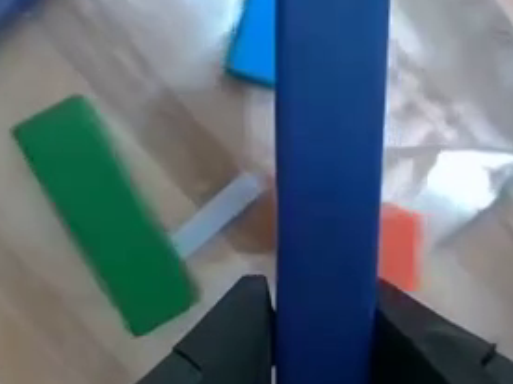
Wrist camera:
If the arm reached for the image centre instead of the green bar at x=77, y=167, which way would it need to shift to reach the green bar, right or left?
Left
If this photo were cropped to just its right half, would most of the green bar survive the crop?
No
